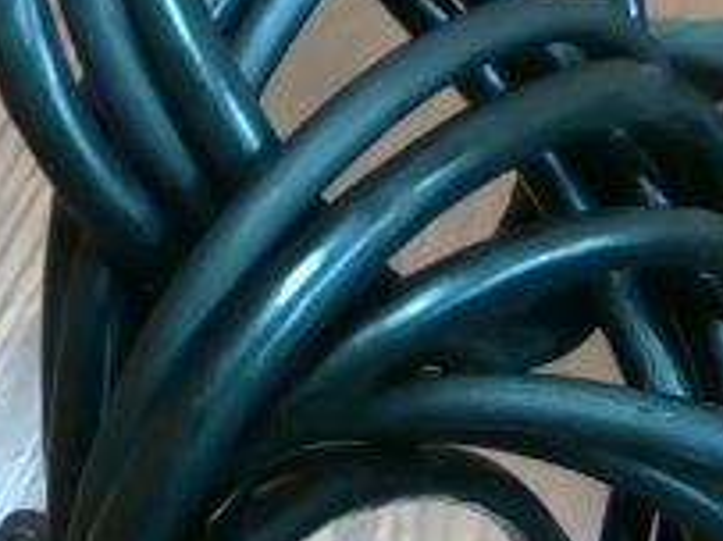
> Work out how far the spot at <172, 233> is from the camera's viewpoint. Reply in plain English.
8.4 centimetres or so.
> In this picture, how far from the camera is the spot at <617, 282>? Reply in plain English.
I'd estimate 10.5 centimetres.
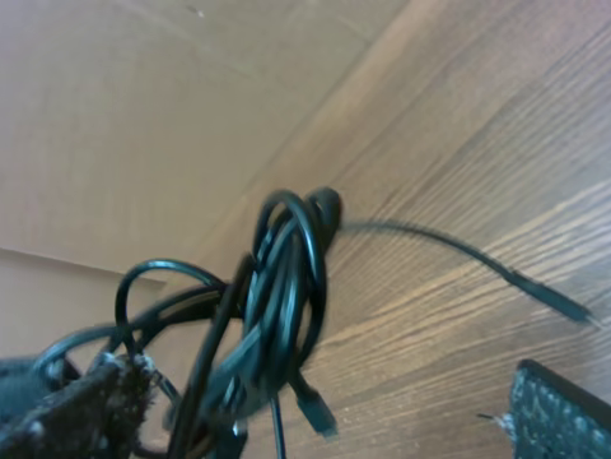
> Work out how far the spot at <82, 311> is from the camera's viewpoint. Reply in plain English.
103.9 centimetres or so.
> In this picture, how far from the camera is the spot at <14, 356>? Reply in plain English.
I'd estimate 92.8 centimetres.
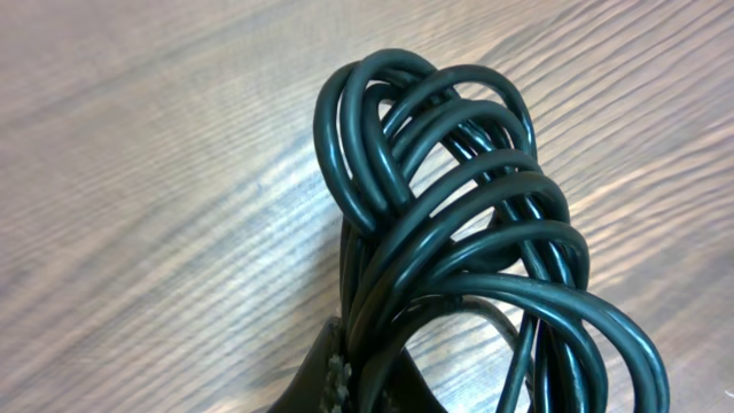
> Work out how far the spot at <660, 114> is from the camera's viewpoint. Reply in plain English.
25.0 centimetres or so.
> In this picture, how far from the camera is the spot at <286, 192>? Reply in plain English.
I'd estimate 22.8 centimetres.
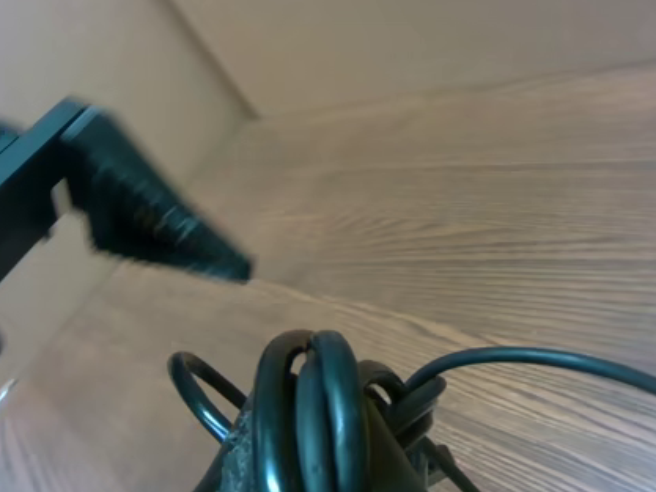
> Work out how far the spot at <450, 74> is from the camera's viewpoint. Reply in plain English.
72.5 centimetres or so.
> In this picture, how far from the camera is the spot at <283, 16>? Reply in plain English.
I'd estimate 82.7 centimetres.
